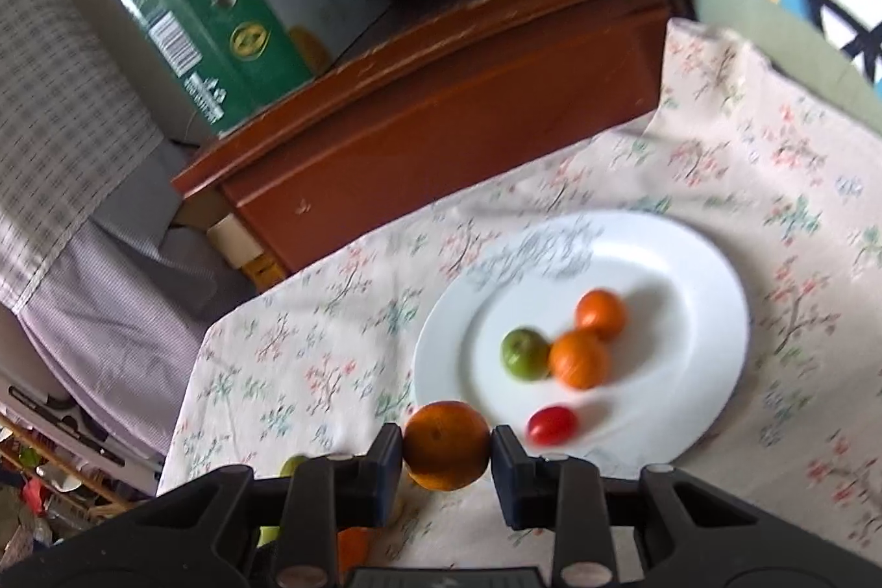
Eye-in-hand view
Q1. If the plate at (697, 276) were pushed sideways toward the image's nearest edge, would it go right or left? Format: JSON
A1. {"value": "right"}

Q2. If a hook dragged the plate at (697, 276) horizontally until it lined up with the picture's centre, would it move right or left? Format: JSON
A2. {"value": "left"}

